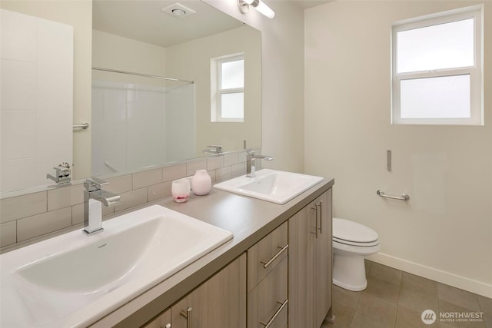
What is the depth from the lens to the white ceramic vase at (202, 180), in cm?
130.6
